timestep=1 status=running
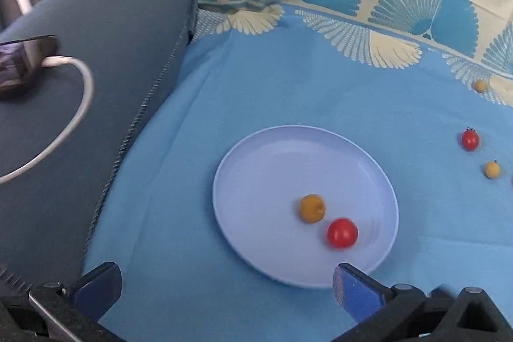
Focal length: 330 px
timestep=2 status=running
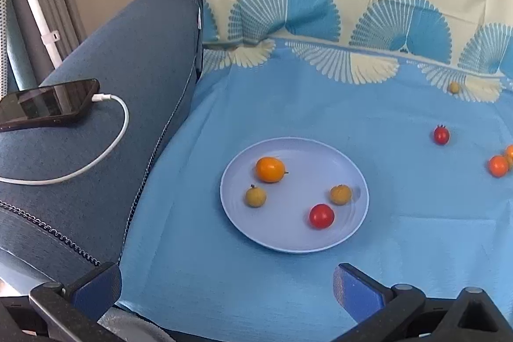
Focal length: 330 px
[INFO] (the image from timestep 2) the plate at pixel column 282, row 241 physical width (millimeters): 189
